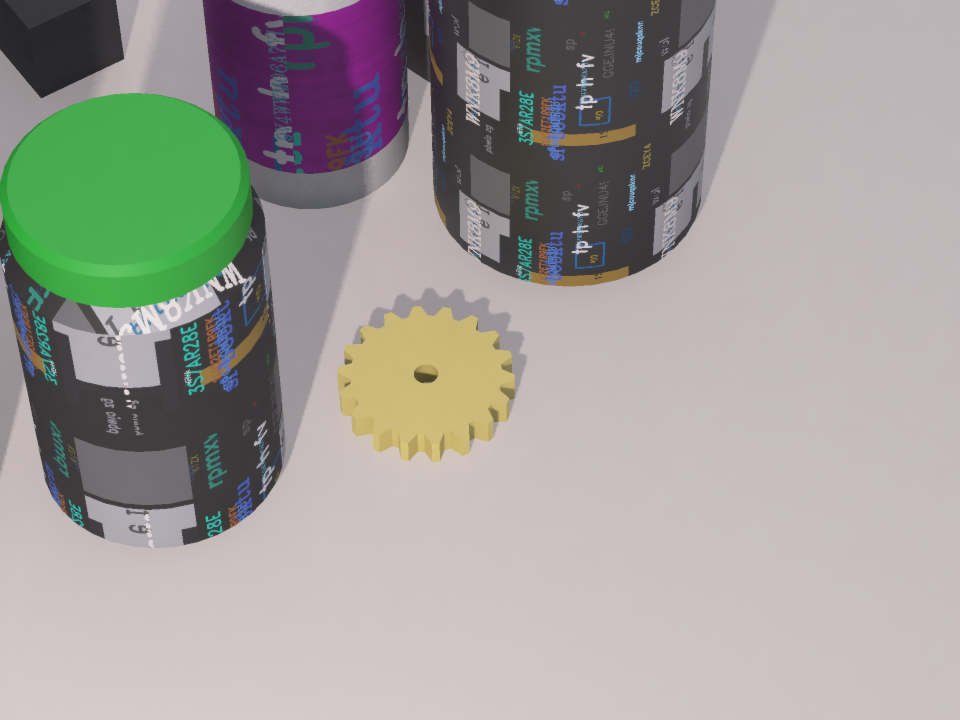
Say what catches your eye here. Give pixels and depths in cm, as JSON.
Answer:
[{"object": "gear", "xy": [426, 383], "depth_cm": 79.4}]

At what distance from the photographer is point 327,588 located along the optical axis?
2.499ft

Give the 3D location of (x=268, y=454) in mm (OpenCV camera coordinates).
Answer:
(-55, 24, 763)

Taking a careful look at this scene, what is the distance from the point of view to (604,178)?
2.575 ft

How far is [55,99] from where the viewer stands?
2.864ft

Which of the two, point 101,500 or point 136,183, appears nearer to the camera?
point 136,183

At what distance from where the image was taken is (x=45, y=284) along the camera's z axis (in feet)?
2.278

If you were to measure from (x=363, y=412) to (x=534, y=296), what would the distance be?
0.067 meters

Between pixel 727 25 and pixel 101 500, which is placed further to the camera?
pixel 727 25

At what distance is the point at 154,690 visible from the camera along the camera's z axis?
74.2 cm

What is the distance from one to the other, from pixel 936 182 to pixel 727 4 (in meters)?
0.093

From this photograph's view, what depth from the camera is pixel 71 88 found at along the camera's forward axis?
0.876 metres

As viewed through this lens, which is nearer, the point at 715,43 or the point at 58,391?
the point at 58,391

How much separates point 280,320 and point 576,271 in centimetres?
8.3

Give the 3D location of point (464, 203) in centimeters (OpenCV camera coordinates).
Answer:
(-0.4, -4.3, 81.1)

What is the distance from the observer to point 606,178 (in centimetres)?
78.5

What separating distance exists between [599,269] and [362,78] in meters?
0.084

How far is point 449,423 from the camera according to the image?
0.785 metres
